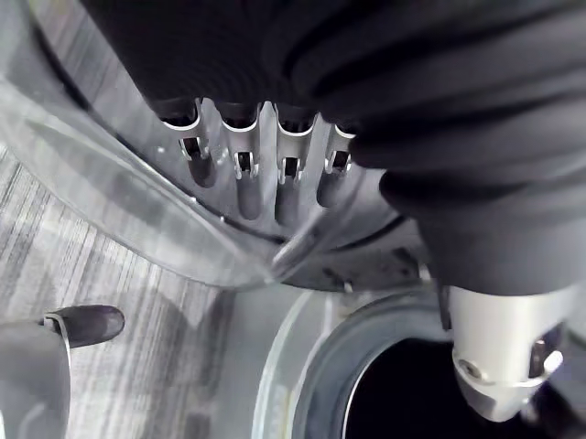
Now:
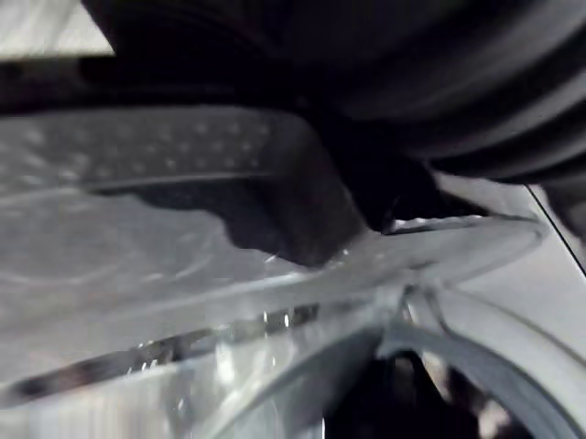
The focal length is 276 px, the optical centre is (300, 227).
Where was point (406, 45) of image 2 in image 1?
on the gripper
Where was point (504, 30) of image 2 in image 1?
on the gripper
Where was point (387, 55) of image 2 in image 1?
on the gripper
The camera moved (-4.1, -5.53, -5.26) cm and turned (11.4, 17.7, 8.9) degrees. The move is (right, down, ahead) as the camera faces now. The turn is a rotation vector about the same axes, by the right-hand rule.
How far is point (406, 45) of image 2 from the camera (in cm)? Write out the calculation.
Same point in image 1: it moves with the camera, so can't triangulate
Depth by eye: about 4.6 cm
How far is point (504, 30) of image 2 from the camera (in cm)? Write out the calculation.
Same point in image 1: it moves with the camera, so can't triangulate
Depth by eye: about 4.0 cm
